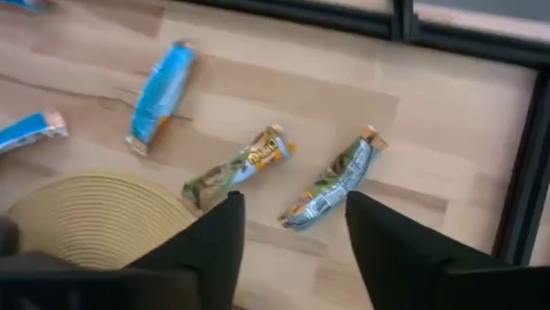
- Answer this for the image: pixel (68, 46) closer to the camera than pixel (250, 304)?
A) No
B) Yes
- A)
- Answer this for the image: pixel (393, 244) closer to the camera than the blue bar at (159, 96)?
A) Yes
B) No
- A)
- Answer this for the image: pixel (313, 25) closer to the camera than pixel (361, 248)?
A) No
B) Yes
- A)
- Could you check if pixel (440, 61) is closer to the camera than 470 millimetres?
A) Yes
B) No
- A)
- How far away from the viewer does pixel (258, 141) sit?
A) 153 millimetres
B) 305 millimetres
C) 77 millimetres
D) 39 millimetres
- B)
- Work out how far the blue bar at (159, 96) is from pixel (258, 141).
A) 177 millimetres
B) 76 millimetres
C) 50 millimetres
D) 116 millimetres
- D)
